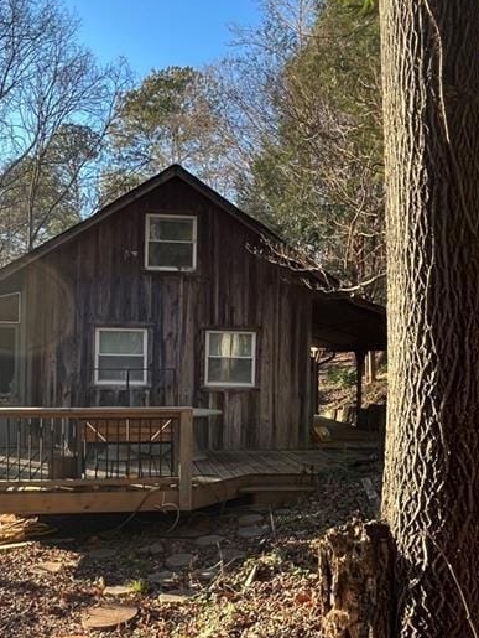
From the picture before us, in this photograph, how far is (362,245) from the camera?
13.1m

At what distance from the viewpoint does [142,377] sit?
32.8 ft

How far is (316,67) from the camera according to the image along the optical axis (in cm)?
1426

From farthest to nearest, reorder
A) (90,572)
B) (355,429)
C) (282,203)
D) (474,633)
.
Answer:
(282,203)
(355,429)
(90,572)
(474,633)

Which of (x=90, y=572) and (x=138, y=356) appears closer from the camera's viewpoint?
(x=90, y=572)

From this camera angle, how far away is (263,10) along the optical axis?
18.2 meters

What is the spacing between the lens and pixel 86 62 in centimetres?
2395

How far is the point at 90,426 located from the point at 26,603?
108 inches

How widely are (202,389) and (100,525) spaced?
339 cm

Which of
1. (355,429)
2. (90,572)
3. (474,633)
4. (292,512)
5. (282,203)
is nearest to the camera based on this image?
(474,633)

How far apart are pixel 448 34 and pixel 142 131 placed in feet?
79.7

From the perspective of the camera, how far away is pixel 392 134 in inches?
106

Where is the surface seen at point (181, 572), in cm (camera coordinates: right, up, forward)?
(-63, -276, 577)

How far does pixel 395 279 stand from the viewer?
8.51ft

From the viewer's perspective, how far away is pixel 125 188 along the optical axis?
80.2 feet

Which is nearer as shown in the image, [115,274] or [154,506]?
[154,506]

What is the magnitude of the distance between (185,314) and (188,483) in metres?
4.21

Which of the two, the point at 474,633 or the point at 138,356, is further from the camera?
the point at 138,356

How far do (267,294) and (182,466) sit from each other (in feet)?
15.5

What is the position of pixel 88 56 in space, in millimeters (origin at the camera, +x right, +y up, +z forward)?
(-6434, 11044, 23920)

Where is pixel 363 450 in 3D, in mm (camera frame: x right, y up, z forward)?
(2215, -2376, 9969)

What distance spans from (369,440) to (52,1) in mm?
21092

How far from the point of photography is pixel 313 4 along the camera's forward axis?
16058mm
